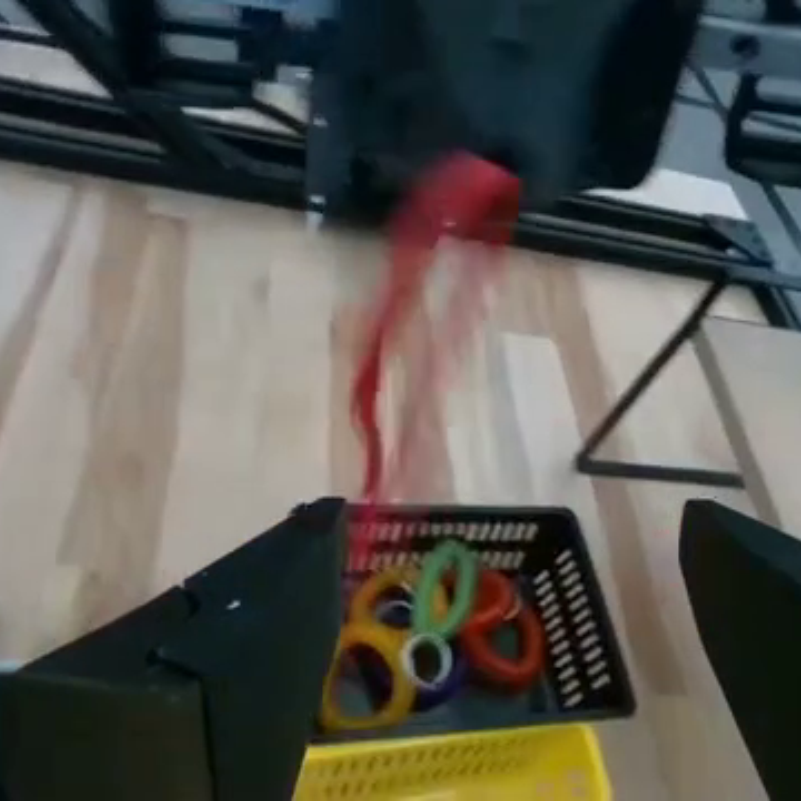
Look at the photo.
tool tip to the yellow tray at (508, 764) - 27.8 cm
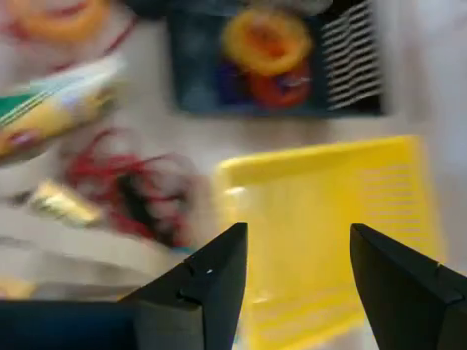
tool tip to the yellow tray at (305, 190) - 14.4 cm
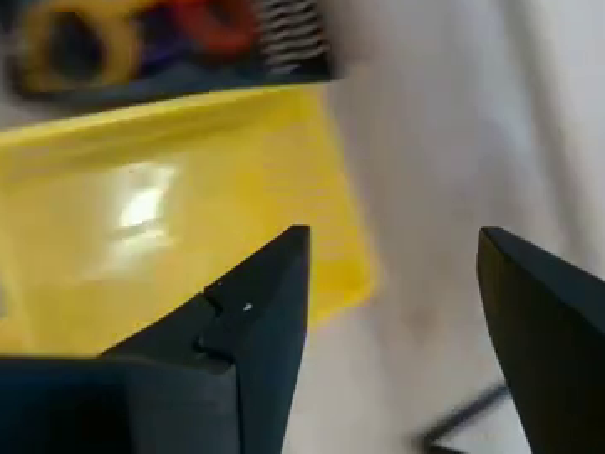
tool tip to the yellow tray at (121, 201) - 19.5 cm
